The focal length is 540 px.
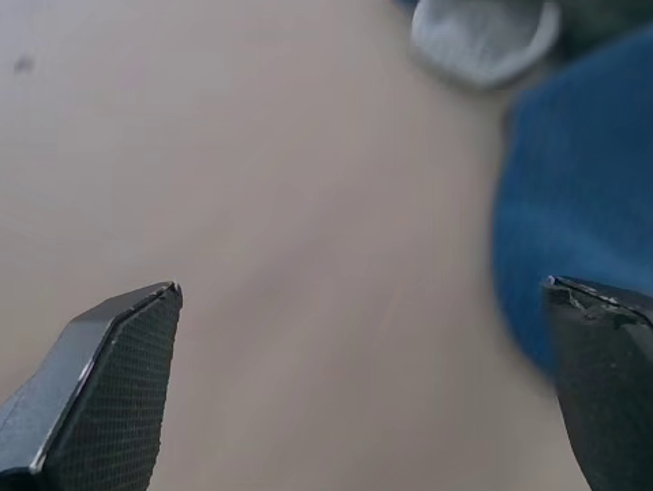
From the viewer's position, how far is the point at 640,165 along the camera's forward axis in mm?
217

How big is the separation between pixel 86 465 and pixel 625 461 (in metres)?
0.07

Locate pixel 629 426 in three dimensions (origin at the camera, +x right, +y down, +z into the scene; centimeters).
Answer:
(4.1, 2.4, 7.3)

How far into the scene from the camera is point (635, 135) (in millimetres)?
217

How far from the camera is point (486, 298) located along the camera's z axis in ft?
0.66

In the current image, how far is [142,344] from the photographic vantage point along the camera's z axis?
0.08m

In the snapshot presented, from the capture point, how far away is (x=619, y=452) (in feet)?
0.24

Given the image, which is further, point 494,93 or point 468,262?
point 494,93

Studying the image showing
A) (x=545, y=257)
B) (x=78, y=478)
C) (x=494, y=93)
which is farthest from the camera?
(x=494, y=93)

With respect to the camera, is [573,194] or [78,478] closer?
[78,478]

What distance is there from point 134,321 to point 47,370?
1.4 cm

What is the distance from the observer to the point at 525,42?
9.57 inches

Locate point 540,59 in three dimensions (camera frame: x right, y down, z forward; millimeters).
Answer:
(97, -84, 244)

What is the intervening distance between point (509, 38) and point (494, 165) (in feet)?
0.20

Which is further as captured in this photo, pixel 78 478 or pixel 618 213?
pixel 618 213

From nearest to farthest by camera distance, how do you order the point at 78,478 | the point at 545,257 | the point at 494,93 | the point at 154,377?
the point at 78,478
the point at 154,377
the point at 545,257
the point at 494,93

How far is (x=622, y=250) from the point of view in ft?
0.68

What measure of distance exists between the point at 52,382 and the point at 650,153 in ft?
0.75

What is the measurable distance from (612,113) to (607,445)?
0.18 metres

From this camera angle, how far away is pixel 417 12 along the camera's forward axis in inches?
10.38

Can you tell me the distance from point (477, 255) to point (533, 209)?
0.095ft

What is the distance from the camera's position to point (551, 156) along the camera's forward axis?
8.78 inches

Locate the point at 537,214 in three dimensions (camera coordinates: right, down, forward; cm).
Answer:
(8.2, -1.2, 21.1)
